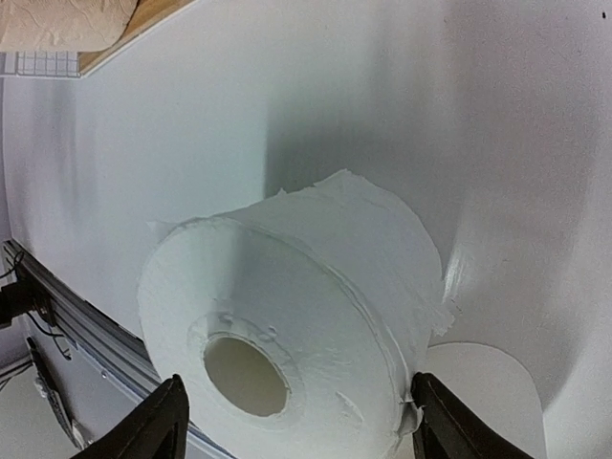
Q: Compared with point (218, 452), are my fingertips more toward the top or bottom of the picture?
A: Top.
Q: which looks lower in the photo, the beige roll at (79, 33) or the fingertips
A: The fingertips.
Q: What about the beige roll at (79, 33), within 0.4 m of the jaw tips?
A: Yes.
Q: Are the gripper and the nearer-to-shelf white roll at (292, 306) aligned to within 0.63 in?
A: No.
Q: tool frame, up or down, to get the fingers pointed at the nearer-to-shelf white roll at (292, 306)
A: up
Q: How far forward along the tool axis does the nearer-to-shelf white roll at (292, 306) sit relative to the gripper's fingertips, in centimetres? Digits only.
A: 0.5
